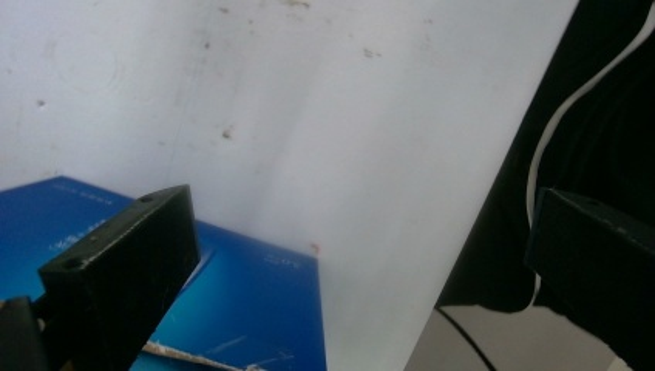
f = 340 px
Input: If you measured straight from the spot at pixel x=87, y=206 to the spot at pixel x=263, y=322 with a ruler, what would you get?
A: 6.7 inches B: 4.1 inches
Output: A
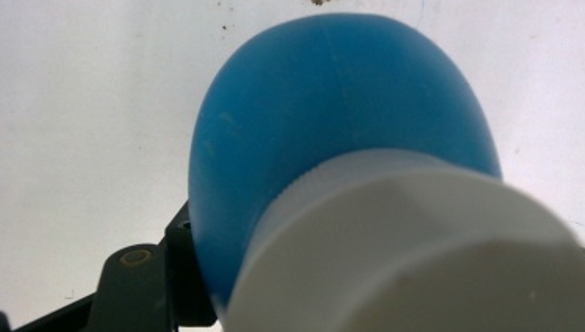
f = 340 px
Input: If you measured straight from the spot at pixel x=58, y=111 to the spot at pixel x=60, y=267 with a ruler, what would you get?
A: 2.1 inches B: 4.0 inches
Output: B
